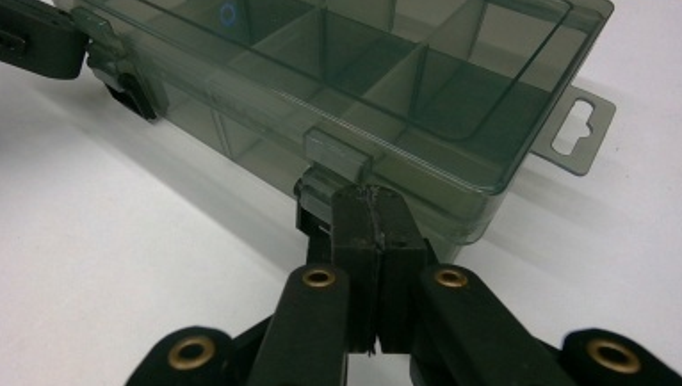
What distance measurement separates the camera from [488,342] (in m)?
0.05

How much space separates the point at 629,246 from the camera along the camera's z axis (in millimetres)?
140

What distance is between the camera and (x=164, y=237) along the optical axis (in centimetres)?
13.9

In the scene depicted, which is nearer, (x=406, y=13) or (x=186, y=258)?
(x=186, y=258)

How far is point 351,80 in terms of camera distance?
0.625 feet

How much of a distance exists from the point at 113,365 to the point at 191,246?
0.141ft

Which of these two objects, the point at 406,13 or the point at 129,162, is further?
the point at 406,13

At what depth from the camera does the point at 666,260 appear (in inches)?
5.39

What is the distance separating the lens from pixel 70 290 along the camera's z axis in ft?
0.41

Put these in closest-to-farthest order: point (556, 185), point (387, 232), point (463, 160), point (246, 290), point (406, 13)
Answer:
point (387, 232)
point (463, 160)
point (246, 290)
point (556, 185)
point (406, 13)

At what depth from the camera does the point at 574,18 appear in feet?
0.50

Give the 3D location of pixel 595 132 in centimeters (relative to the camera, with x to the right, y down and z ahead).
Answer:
(8.4, -2.0, 12.9)

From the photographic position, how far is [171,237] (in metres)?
0.14

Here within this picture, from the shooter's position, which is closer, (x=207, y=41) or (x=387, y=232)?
(x=387, y=232)

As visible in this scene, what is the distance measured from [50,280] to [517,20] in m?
0.21

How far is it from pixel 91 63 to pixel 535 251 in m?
0.19

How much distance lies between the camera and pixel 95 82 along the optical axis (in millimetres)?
196

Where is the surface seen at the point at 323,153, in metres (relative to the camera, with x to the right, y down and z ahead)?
(-0.005, -0.011, 0.107)

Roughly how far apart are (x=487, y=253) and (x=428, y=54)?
0.257 feet

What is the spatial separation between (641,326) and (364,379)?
0.291 feet

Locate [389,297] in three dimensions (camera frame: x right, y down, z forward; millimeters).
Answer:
(9, 19, 72)

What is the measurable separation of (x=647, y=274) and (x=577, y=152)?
5.2 centimetres

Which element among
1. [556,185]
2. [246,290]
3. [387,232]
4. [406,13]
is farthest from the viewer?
[406,13]
